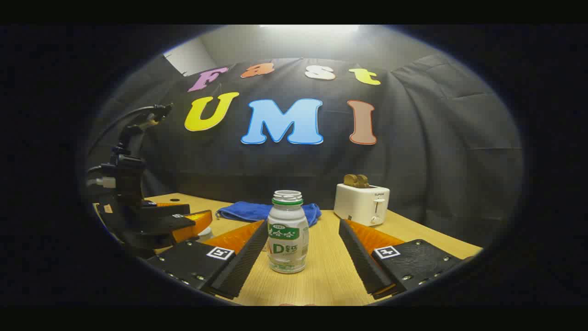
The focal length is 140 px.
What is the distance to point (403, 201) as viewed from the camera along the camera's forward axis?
0.551 meters

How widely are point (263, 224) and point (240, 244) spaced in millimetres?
47

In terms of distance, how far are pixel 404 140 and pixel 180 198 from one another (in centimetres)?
122.2

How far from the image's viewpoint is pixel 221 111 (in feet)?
1.806

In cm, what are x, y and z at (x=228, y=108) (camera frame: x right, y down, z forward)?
(-32.9, -38.7, 55.0)

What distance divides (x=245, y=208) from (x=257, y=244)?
0.401m

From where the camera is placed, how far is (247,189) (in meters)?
0.599

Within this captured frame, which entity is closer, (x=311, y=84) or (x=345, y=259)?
(x=345, y=259)

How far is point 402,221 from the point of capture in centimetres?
37.1

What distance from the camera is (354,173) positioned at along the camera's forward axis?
56.6 cm

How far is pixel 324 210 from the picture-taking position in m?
0.588

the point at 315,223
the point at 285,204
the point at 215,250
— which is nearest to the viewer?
the point at 215,250

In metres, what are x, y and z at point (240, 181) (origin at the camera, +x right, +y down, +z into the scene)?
(-0.245, 0.027, 0.595)

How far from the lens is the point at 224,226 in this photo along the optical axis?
35.3 cm

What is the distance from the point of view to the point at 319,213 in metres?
0.480

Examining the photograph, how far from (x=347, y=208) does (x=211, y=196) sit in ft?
2.079

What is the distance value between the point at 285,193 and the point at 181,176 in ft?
2.387

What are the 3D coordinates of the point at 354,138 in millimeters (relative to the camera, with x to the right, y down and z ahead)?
(265, -188, 546)

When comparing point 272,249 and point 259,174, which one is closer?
point 272,249

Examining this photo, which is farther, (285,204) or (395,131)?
(395,131)

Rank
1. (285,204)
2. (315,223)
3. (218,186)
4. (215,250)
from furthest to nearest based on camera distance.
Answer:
1. (218,186)
2. (315,223)
3. (285,204)
4. (215,250)

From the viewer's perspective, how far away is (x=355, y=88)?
0.514 meters

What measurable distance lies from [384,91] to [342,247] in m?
0.900
